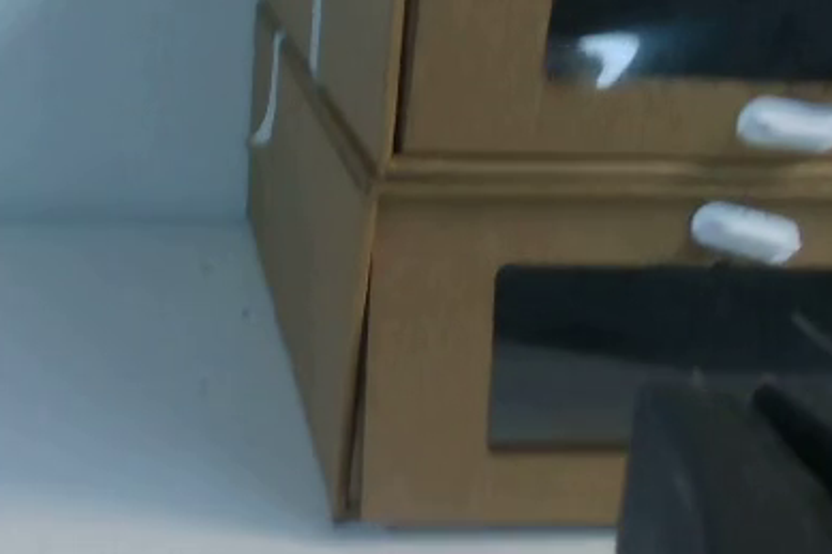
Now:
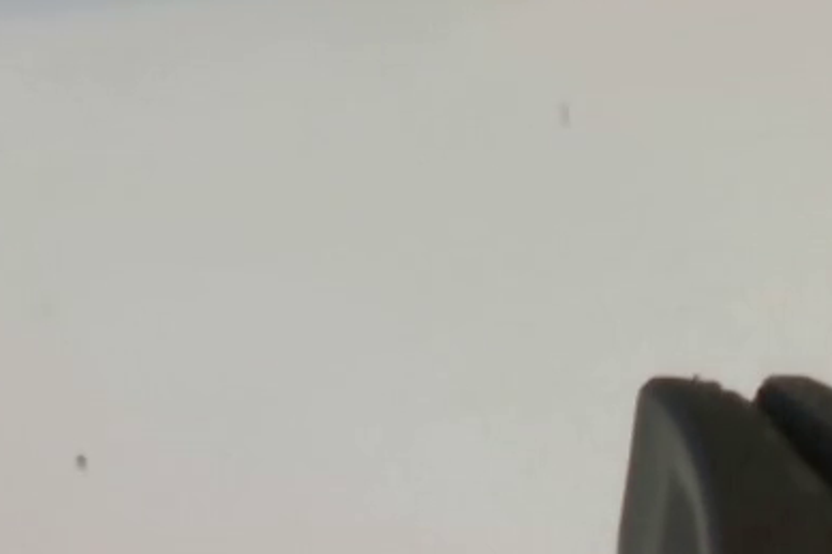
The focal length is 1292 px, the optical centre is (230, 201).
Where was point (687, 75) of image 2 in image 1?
out of view
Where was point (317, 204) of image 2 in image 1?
out of view
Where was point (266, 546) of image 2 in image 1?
out of view
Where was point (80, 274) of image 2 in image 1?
out of view
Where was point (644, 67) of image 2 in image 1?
out of view
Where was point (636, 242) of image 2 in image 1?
out of view
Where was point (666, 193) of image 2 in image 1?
out of view
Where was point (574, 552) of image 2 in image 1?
out of view
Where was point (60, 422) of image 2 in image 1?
out of view
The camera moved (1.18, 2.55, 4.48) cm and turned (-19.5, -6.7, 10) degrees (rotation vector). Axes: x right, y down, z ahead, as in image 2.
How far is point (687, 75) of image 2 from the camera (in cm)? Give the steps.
Same point in image 1: out of view, so can't triangulate
Depth ≈ 36.3 cm
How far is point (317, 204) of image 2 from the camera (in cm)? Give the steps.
Same point in image 1: out of view, so can't triangulate
Depth ≈ 34.8 cm
